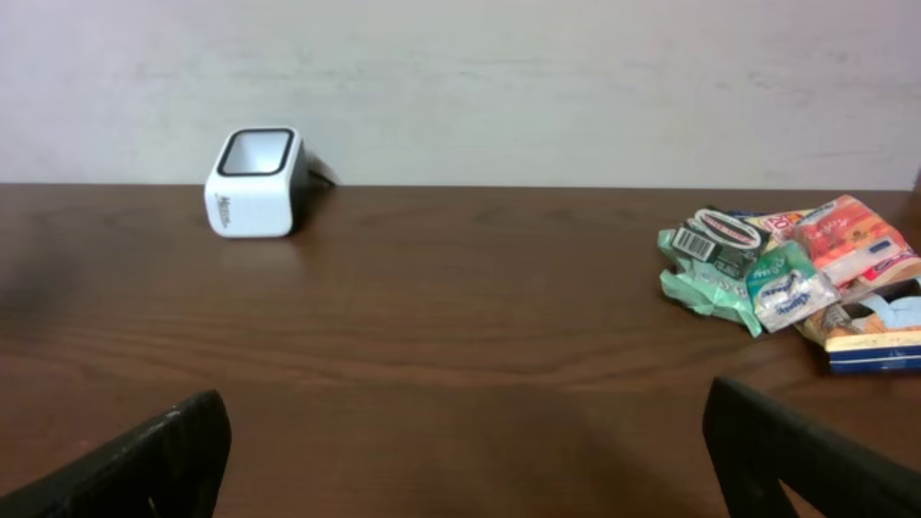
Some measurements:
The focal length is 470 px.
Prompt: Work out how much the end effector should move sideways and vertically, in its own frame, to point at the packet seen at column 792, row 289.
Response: To line the gripper up with the packet seen at column 792, row 289 in its own frame, it should move 25.6 centimeters to the right and 9.9 centimeters down.

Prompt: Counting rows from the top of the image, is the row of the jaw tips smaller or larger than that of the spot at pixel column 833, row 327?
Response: The row number is larger for the jaw tips.

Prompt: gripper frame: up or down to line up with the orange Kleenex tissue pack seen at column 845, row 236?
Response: For pointing at the orange Kleenex tissue pack seen at column 845, row 236, the required vertical shift in the end effector's frame is down.

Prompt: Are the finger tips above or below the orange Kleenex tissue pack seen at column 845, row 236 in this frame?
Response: In the frame, the finger tips are below the orange Kleenex tissue pack seen at column 845, row 236.

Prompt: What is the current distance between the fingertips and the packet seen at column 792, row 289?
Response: The distance from the fingertips to the packet seen at column 792, row 289 is 36.6 centimeters.

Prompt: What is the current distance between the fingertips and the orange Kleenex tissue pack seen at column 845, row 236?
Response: The distance from the fingertips to the orange Kleenex tissue pack seen at column 845, row 236 is 41.0 centimeters.

